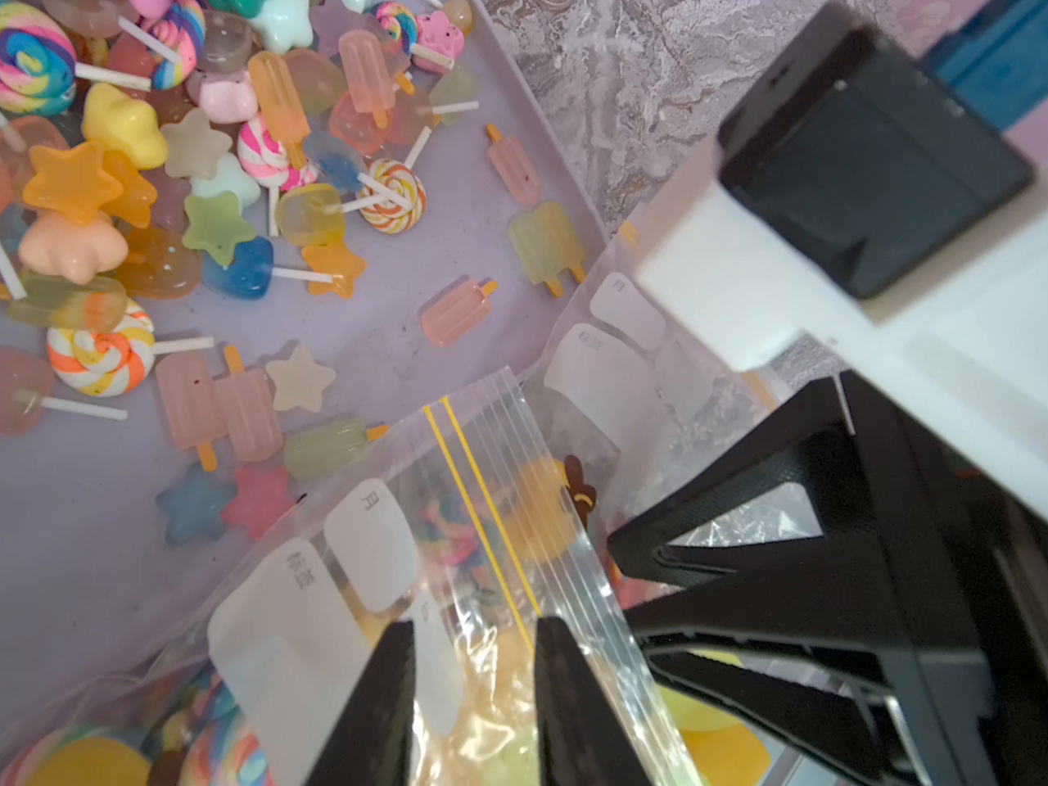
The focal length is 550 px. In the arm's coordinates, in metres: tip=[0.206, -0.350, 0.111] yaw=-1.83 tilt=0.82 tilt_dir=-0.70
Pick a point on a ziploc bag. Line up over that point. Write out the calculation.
Ziploc bag: pixel (437, 536)
Going straight down, the gripper lands at: (400, 596)
Gap right in the image ≈ 0.010 m
Gap up in the image ≈ 0.012 m
Image right, in the arm's axes = (cos(yaw), sin(yaw)) = (cos(-1.83), sin(-1.83)) = (-0.256, -0.967)
Image up, in the arm's axes = (-sin(yaw), cos(yaw)) = (0.967, -0.256)
Move = gap right × image right + gap up × image up = 0.010 × (-0.256, -0.967) + 0.012 × (0.967, -0.256) = (0.009, -0.013) m
Target = tip + move = (0.206, -0.350) + (0.009, -0.013) = (0.215, -0.363) m
Length of the move = √(0.009² + (-0.013)²) = 0.016 m
Lined up before moving (within 0.02 m)? 0.016 < 0.02, so yes
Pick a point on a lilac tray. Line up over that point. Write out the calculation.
Lilac tray: pixel (6, 536)
Going straight down, the gripper lands at: (400, 596)
Gap right in the image ≈ -0.094 m
Gap up in the image ≈ 0.012 m
Image right, in the arm's axes = (cos(yaw), sin(yaw)) = (cos(-1.83), sin(-1.83)) = (-0.256, -0.967)
Image up, in the arm's axes = (-sin(yaw), cos(yaw)) = (0.967, -0.256)
Move = gap right × image right + gap up × image up = -0.094 × (-0.256, -0.967) + 0.012 × (0.967, -0.256) = (0.036, 0.088) m
Target = tip + move = (0.206, -0.350) + (0.036, 0.088) = (0.242, -0.262) m
Length of the move = √(0.036² + 0.088²) = 0.095 m
Lined up before moving (within 0.02 m)? 0.095 ≥ 0.02, so no
